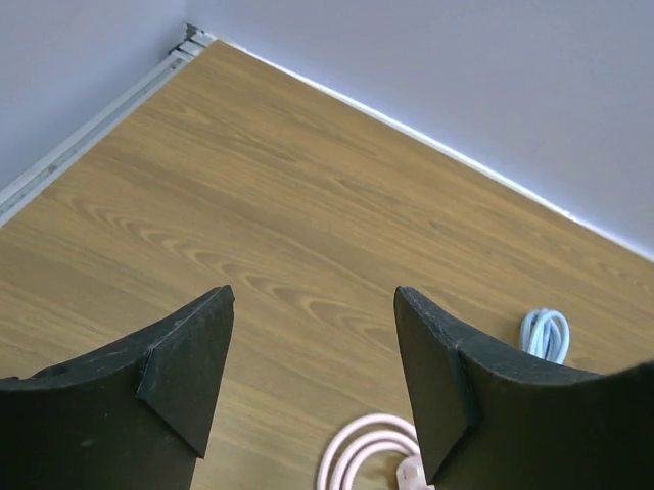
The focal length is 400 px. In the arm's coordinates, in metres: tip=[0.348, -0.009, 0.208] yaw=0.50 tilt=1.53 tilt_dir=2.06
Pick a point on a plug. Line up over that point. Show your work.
Plug: at (410, 474)
Spot straight below the gripper: (238, 420)
Offset right in the image ≈ 0.139 m
Offset up in the image ≈ -0.030 m
Image right, in the arm's axes = (cos(yaw), sin(yaw)) = (cos(0.50), sin(0.50)) = (0.878, 0.479)
Image up, in the arm's axes = (-sin(yaw), cos(yaw)) = (-0.479, 0.878)
Move = offset right · image right + offset up · image up = 0.139 · (0.878, 0.479) + (-0.030) · (-0.479, 0.878) = (0.136, 0.040) m
Goal = tip + move = (0.348, -0.009) + (0.136, 0.040) = (0.484, 0.031) m
Distance to move = √(0.136² + 0.040²) = 0.142 m
Lined up before the move (within 0.02 m)? 0.142 ≥ 0.02, so no
